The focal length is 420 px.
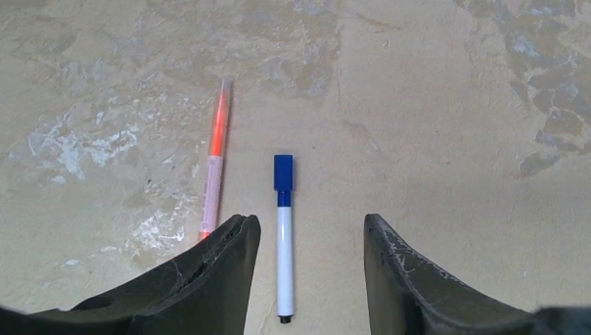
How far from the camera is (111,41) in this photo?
11.63 inches

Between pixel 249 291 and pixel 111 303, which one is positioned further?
pixel 249 291

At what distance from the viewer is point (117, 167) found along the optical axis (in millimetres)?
282

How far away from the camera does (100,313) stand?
0.213 feet

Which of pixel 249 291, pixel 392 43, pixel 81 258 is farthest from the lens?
pixel 392 43

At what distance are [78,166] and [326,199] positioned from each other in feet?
0.529

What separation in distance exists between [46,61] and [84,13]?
0.136 ft

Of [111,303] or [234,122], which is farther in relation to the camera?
[234,122]

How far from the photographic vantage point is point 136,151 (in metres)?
0.284

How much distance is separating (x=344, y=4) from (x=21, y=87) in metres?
0.227

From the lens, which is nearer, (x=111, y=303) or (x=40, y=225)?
(x=111, y=303)

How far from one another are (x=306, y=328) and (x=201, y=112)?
157 millimetres

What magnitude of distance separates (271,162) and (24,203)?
0.156 m

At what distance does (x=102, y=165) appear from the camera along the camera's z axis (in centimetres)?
28.3

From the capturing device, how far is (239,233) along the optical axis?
0.122 metres

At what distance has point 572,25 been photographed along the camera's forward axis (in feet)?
0.988

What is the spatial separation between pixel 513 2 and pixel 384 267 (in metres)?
0.293

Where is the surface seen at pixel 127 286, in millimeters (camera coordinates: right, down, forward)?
(-33, 24, 87)

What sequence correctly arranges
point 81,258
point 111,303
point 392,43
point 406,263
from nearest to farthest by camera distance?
point 111,303
point 406,263
point 81,258
point 392,43

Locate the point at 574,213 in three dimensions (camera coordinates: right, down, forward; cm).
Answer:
(19.6, 3.2, 28.0)

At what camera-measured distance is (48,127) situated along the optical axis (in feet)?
0.938

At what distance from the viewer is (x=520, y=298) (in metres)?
0.271

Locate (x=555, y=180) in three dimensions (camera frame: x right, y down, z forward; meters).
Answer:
(0.184, 0.010, 0.283)
